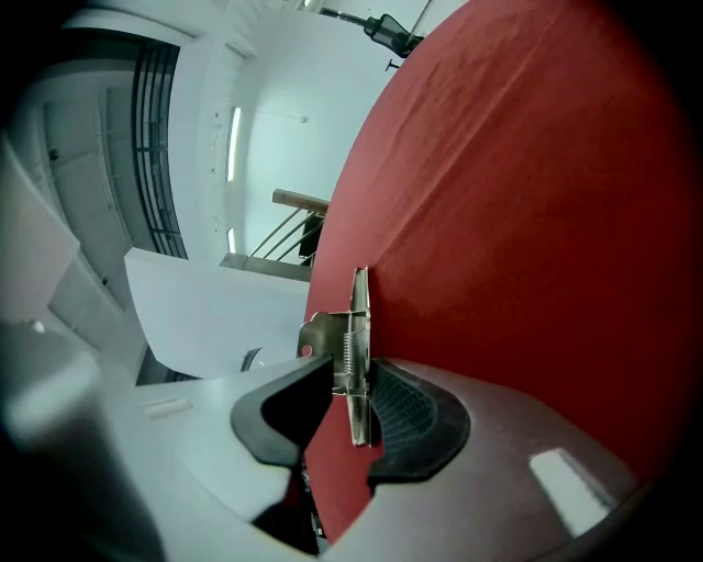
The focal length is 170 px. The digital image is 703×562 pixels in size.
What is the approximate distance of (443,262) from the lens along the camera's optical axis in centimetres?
9.6

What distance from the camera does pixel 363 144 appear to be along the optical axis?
32.3 cm

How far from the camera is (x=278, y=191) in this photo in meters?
1.937

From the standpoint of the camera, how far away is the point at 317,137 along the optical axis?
2.522 m

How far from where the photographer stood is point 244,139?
2.248 m

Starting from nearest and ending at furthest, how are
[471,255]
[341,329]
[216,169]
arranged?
1. [471,255]
2. [341,329]
3. [216,169]

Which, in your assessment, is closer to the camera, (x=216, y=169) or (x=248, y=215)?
(x=216, y=169)

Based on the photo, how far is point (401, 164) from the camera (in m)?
0.161

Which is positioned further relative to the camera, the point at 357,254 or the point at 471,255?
the point at 357,254

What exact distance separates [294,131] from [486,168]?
367.1cm

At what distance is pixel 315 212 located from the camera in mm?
2277

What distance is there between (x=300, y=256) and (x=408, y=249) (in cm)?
281.7

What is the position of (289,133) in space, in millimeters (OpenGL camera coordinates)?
(-1165, 2663, -2373)

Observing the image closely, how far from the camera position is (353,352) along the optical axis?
10.8cm

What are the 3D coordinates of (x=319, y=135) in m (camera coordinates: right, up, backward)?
(-0.625, 2.646, -2.495)

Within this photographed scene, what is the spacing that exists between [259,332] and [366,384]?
3.731ft

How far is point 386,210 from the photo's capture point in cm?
17.8

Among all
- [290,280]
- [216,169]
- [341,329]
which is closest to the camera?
[341,329]

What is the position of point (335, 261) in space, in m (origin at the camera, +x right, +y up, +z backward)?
(-0.036, 0.034, -0.347)

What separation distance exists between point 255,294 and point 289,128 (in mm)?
3204

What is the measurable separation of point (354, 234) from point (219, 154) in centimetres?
367.2

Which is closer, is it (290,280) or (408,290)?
(408,290)
